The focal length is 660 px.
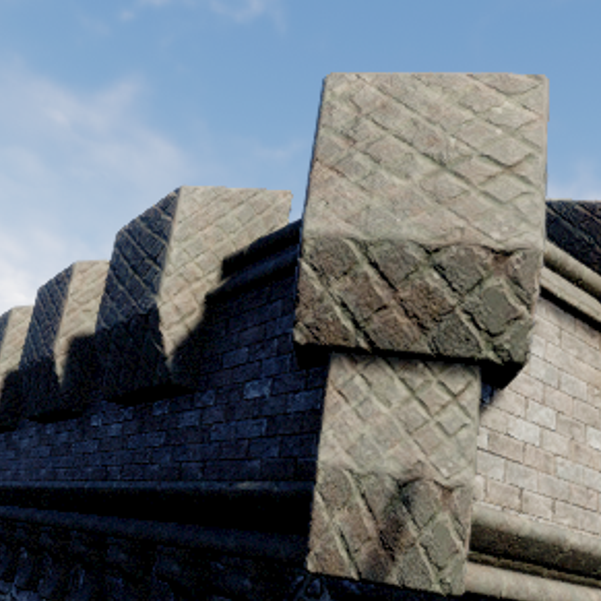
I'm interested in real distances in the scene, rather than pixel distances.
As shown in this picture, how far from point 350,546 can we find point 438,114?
2.66 meters

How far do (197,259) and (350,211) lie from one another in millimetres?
2148

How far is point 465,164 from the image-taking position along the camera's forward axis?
13.7ft

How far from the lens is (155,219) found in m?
6.15

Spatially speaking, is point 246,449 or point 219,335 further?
point 219,335

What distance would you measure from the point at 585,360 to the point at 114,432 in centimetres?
434

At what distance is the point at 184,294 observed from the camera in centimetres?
570

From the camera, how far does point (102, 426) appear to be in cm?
685

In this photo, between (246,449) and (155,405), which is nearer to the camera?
(246,449)

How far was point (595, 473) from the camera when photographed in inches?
194

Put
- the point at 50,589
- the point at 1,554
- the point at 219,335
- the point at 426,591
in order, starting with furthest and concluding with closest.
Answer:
the point at 1,554 → the point at 50,589 → the point at 219,335 → the point at 426,591

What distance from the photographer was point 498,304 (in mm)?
3946

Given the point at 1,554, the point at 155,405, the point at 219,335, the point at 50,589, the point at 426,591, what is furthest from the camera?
the point at 1,554

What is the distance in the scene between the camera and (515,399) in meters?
4.48

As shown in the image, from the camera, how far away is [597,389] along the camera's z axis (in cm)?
520

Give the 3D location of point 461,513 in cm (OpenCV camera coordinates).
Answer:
(89, 121, 372)

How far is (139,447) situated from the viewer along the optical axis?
19.7 feet

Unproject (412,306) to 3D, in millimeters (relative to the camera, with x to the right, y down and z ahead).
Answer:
(632, 61, 3997)

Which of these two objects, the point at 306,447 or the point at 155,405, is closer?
the point at 306,447

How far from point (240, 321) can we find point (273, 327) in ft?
1.60

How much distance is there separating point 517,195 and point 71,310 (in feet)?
17.5

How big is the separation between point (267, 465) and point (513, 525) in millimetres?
1586

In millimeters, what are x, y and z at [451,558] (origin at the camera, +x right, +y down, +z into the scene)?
(835, 1466, 3691)
